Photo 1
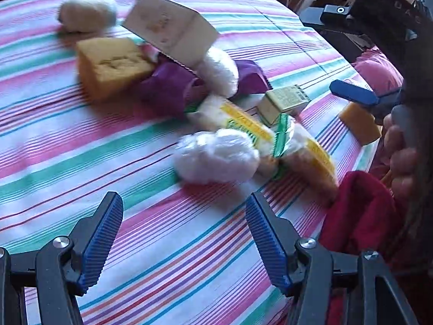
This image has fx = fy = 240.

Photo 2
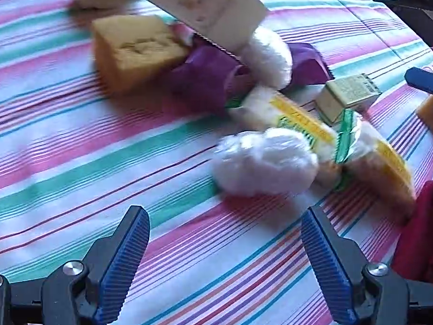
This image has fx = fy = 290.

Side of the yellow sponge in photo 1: left.
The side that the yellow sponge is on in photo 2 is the left.
